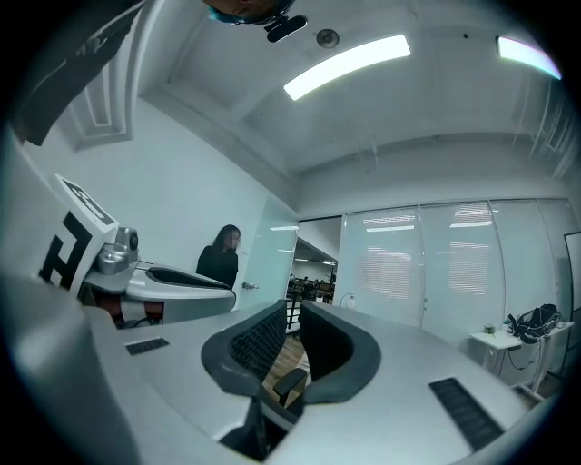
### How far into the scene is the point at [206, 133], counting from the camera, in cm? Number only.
145.9

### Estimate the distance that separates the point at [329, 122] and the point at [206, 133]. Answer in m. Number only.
1.744

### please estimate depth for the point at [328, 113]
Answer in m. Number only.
1.525

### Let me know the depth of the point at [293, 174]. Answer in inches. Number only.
105.9

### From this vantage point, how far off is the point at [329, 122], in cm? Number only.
165.6

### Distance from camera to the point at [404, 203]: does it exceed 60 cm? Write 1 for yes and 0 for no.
1

